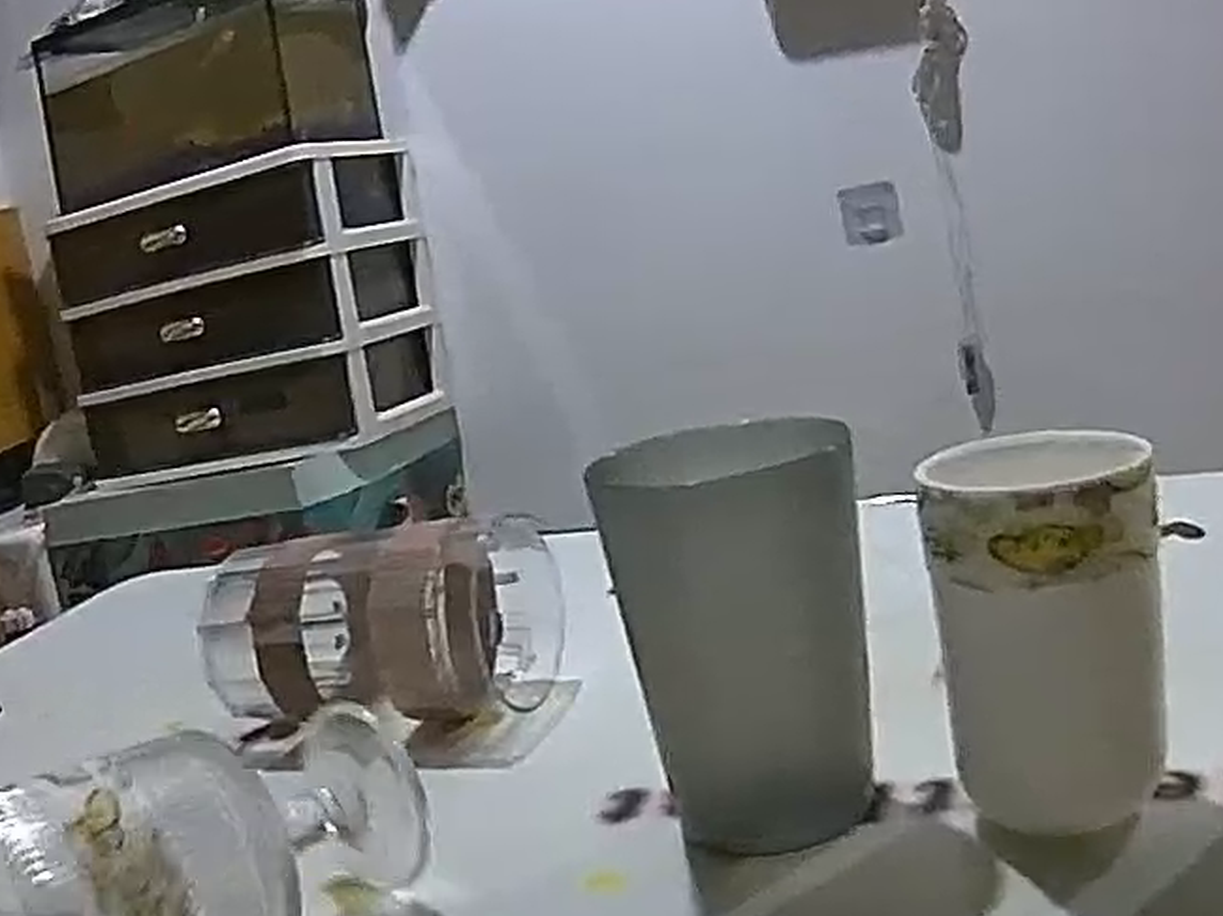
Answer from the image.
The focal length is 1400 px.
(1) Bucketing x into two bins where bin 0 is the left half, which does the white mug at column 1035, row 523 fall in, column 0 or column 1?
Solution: Column 1.
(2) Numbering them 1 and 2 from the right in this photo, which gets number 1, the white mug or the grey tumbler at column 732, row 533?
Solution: The white mug.
